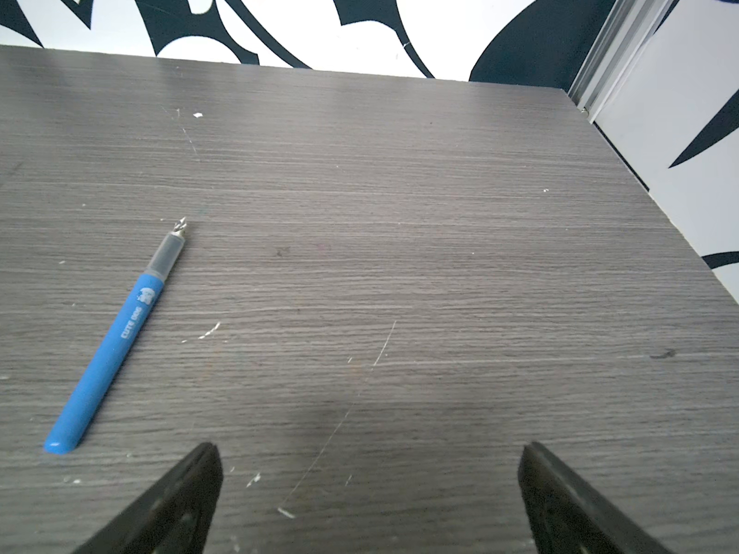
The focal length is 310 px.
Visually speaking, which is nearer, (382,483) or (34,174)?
(382,483)

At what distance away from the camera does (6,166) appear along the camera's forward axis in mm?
227

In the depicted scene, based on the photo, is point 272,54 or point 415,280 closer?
point 415,280

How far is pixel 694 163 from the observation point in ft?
0.983

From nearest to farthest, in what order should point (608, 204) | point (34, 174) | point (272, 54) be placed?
point (34, 174), point (608, 204), point (272, 54)

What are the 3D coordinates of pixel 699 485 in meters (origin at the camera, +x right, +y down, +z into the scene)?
(0.153, 0.090, 0.141)

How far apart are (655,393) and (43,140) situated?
1.474 ft

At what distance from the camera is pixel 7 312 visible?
0.534 ft

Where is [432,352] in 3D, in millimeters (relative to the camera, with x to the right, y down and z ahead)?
(34, 39, 169)

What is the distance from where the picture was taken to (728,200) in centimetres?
27.3

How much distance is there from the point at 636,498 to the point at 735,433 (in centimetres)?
7.5

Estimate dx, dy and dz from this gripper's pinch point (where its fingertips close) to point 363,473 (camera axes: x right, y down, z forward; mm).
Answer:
(-2, 28, 39)

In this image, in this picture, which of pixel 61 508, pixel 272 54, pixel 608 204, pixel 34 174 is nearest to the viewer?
pixel 61 508

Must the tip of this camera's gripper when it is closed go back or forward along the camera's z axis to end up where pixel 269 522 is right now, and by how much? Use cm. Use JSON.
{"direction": "forward", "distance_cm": 2.7}

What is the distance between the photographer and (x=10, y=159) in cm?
23.2

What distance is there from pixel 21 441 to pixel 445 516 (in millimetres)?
180

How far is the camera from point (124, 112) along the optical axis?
0.913 feet

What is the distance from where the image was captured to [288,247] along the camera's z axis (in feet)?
0.668

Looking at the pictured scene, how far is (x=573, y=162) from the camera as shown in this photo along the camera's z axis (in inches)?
11.63

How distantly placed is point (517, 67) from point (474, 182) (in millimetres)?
245

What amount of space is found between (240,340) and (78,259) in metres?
0.115

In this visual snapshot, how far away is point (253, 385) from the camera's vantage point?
151mm

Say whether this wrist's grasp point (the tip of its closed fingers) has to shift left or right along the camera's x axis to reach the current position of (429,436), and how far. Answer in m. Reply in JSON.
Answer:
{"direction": "right", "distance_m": 0.029}

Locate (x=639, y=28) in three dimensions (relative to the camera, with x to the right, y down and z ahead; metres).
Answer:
(0.302, -0.260, 0.347)

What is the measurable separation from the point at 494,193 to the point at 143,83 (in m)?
0.351

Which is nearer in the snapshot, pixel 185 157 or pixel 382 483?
pixel 382 483

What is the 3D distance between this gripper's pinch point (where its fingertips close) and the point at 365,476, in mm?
48
